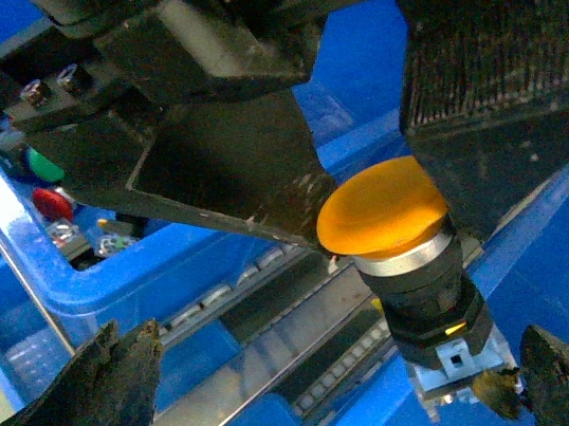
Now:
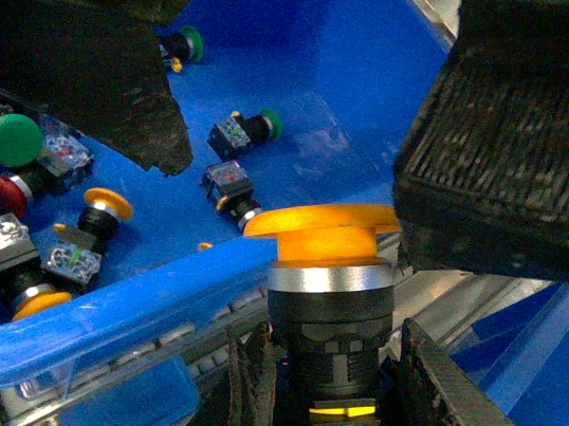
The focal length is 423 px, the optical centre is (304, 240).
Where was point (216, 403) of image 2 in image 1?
on the gripper
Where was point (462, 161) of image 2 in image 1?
moved
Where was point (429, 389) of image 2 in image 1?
on the gripper
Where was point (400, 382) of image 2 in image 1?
on the gripper
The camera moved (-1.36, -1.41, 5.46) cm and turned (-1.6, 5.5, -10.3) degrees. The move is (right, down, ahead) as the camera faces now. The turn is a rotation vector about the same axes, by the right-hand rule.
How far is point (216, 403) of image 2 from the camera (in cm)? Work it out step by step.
Same point in image 1: it moves with the camera, so can't triangulate
Estimated depth ~ 7.3 cm
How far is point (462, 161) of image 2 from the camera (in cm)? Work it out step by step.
Same point in image 1: it moved, so can't triangulate
Estimated depth ~ 6.2 cm
